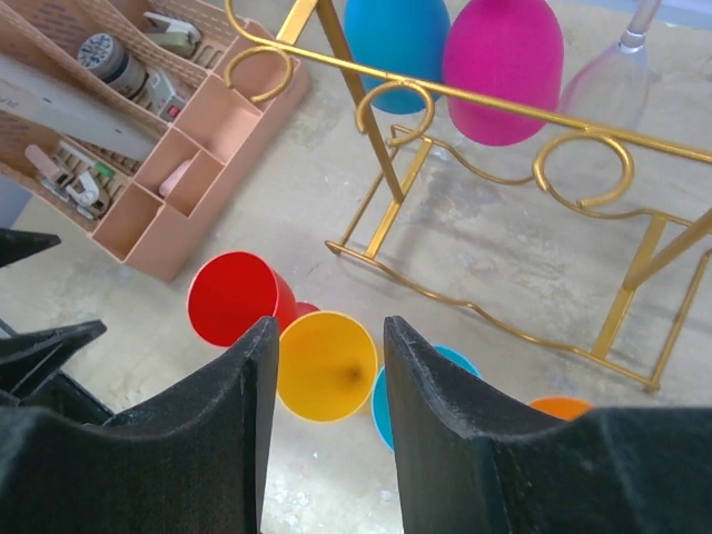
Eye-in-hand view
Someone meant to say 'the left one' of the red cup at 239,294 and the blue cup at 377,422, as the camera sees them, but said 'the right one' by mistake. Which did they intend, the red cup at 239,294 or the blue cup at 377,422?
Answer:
the red cup
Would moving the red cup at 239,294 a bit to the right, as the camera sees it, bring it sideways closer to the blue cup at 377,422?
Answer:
yes
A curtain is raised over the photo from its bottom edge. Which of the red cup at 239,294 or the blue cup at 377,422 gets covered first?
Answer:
the blue cup
